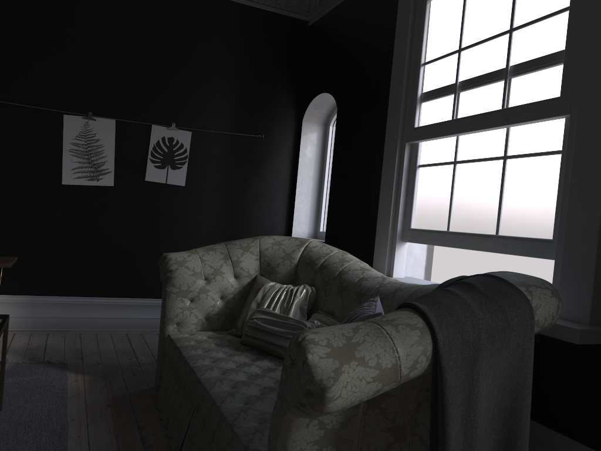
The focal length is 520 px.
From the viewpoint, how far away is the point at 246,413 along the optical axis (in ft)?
7.05

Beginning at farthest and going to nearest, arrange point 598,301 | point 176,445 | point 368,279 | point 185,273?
point 185,273 → point 368,279 → point 176,445 → point 598,301

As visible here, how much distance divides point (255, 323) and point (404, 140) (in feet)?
5.68

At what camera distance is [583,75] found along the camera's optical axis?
2.46 metres

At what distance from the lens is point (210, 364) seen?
2.80m

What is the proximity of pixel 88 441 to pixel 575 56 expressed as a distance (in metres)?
3.15

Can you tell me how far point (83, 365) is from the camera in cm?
401

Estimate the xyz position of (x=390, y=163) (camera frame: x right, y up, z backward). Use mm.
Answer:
(672, 543, -3906)

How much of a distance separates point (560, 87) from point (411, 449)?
1971 mm

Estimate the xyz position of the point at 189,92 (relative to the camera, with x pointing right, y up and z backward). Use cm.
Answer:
(-115, 149, -540)

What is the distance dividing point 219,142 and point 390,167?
2.31m

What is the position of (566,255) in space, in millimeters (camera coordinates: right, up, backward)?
(1263, -91, -2469)

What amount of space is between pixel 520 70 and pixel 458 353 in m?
2.04

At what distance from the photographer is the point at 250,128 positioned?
18.6 feet

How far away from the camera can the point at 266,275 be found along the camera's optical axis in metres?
3.79

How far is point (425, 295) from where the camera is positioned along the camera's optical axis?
166 centimetres

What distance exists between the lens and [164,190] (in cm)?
536

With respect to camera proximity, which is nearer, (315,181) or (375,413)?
(375,413)

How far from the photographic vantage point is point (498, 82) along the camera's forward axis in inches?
119

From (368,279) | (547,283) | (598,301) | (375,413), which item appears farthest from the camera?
(368,279)

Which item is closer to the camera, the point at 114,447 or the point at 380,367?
the point at 380,367

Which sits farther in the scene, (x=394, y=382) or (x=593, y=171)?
(x=593, y=171)

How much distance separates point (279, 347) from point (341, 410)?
5.22 feet
